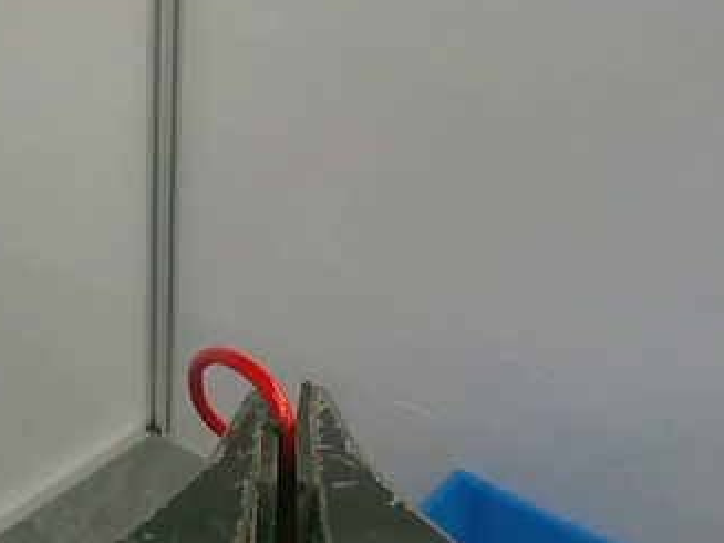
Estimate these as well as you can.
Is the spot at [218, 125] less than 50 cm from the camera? no
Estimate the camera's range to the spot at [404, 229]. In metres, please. 0.905 m
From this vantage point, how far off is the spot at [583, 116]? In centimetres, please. 78.0 cm
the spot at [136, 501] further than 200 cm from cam no
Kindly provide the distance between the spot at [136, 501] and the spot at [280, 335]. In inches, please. 10.3 in
